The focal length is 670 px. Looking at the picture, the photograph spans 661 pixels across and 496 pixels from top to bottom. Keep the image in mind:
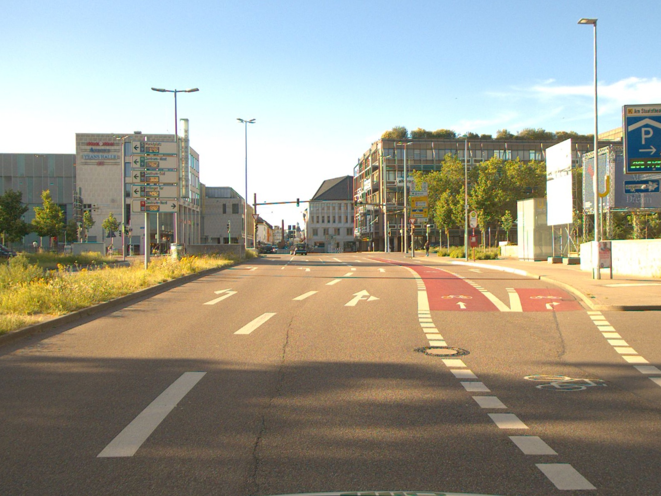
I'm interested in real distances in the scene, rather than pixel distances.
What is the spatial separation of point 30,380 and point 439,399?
4377mm

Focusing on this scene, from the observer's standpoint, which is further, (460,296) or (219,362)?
(460,296)

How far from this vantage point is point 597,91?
23036mm

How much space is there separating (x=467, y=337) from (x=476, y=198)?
45.6 metres

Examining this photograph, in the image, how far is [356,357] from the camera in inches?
348

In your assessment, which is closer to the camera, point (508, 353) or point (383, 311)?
point (508, 353)

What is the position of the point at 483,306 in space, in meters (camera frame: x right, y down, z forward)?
(3.42, 1.25, 14.84)

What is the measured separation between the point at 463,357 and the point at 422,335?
5.81 feet

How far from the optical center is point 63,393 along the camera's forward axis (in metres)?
6.73

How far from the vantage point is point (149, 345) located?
958cm

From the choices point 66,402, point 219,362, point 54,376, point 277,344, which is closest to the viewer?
point 66,402

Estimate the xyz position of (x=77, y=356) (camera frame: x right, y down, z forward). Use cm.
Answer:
(-329, 134, 883)

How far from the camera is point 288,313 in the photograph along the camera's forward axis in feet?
44.6

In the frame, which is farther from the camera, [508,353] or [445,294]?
[445,294]

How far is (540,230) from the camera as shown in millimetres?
45492

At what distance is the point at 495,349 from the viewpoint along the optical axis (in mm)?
9445

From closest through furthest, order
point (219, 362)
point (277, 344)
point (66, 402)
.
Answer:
point (66, 402) < point (219, 362) < point (277, 344)

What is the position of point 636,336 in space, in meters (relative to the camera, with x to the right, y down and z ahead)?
(4.84, 1.33, 10.37)

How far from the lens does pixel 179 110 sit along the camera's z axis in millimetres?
27624

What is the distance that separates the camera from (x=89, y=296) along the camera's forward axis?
13986 mm

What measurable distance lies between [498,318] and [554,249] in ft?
115

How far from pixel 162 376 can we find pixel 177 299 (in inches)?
366

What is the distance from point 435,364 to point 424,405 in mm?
2124
